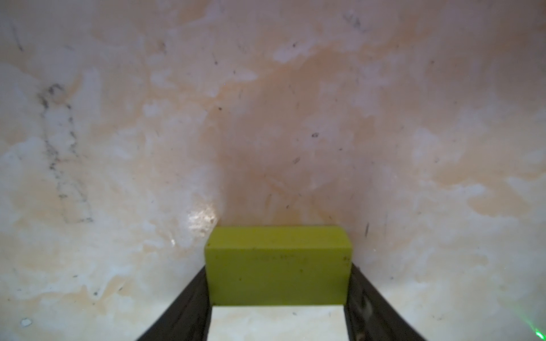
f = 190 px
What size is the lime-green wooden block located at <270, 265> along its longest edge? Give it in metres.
0.06 metres
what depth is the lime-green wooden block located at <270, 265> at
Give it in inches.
3 inches
